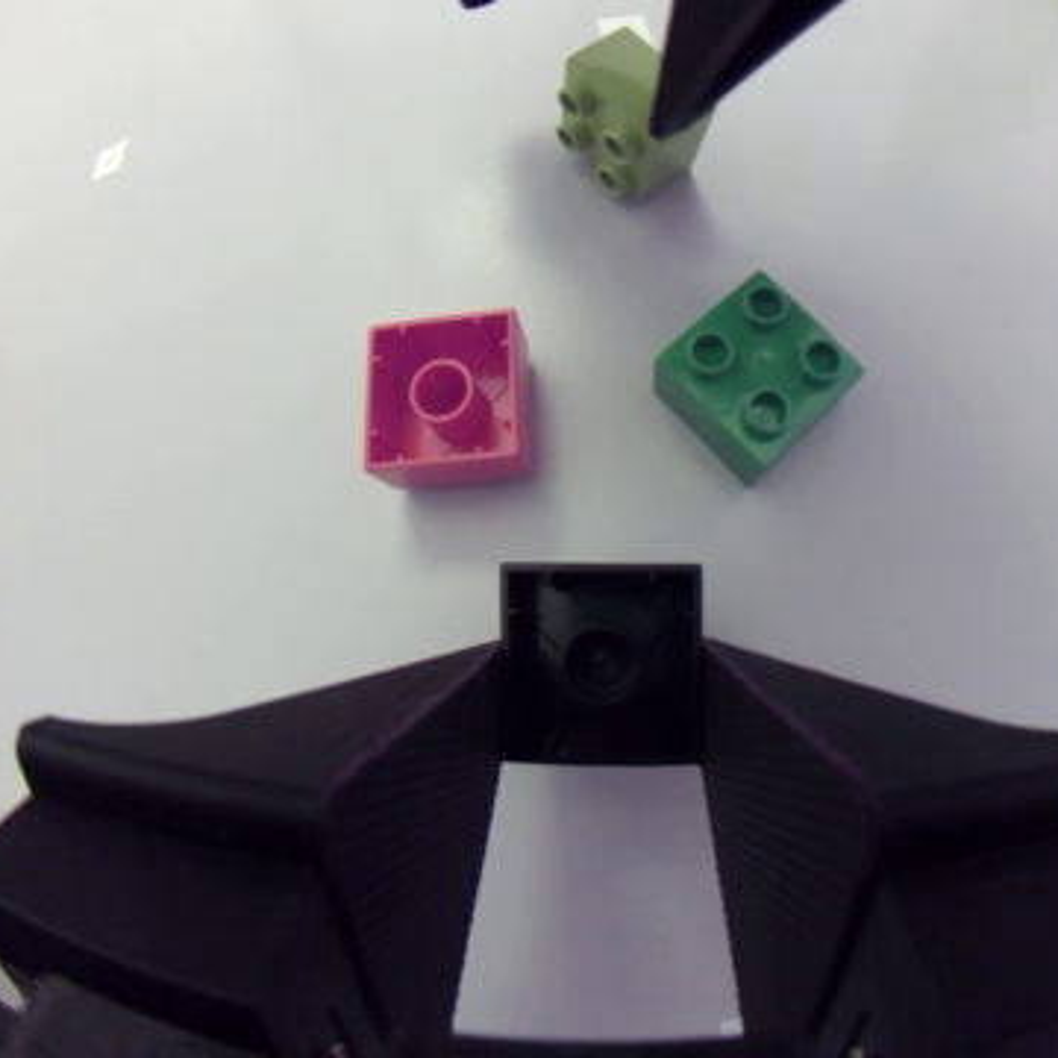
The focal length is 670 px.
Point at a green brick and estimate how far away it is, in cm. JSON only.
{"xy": [753, 371], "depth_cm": 13.0}
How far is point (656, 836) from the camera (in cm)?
12.9
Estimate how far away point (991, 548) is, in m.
0.138
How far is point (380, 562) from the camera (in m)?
0.144
